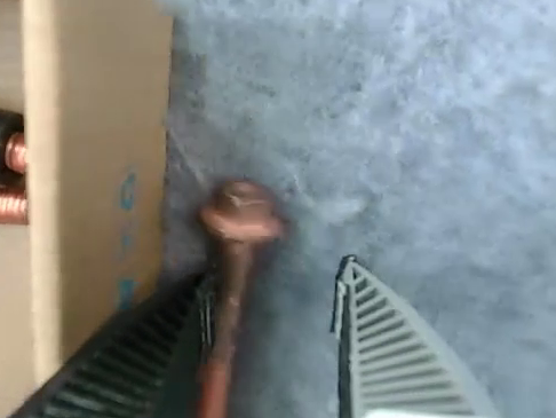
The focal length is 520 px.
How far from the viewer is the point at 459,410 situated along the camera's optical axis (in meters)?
0.083

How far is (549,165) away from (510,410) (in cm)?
6.2

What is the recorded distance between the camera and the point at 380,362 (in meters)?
0.094

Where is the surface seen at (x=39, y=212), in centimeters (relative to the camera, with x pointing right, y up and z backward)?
(-3.5, -0.1, -7.5)

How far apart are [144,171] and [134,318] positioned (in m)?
0.031

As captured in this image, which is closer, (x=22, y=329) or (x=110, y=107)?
(x=110, y=107)

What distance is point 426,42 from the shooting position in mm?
111

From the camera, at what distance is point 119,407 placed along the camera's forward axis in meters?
0.083

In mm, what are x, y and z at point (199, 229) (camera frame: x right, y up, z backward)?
(-20, -5, -128)

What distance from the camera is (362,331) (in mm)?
102

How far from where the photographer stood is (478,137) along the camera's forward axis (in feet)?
0.381

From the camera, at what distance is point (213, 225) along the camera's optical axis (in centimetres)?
11.7

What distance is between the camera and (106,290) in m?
0.099

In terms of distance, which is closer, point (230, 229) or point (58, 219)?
point (58, 219)

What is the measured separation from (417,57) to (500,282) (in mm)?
55

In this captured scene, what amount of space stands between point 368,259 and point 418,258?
0.037 ft

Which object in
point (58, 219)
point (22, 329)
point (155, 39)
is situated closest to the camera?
point (58, 219)

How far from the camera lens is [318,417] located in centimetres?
14.0

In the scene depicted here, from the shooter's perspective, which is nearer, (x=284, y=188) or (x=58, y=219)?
(x=58, y=219)

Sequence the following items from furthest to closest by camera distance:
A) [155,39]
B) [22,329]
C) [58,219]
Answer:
[22,329], [155,39], [58,219]

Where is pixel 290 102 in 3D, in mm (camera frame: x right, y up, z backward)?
(3, 24, -117)

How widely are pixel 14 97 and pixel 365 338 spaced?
0.097m
